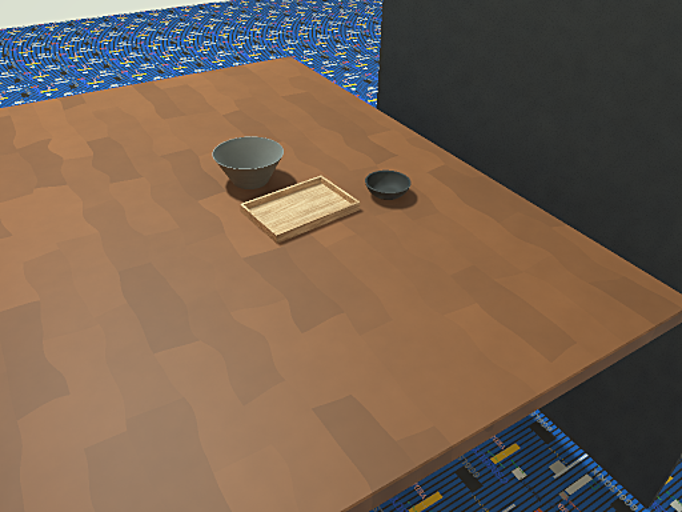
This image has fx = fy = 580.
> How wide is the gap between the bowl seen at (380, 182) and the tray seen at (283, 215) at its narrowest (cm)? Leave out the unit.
3.2
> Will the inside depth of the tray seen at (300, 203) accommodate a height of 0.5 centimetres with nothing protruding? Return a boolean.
True
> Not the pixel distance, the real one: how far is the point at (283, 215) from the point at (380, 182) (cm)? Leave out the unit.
19.4
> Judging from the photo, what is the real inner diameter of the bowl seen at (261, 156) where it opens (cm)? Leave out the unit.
12.0
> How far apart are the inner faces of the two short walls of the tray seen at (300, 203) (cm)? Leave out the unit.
15.6
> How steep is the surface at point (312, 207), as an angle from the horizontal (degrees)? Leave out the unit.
0
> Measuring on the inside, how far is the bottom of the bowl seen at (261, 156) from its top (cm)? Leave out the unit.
5.2
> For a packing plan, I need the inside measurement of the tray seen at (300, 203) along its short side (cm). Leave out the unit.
10.2
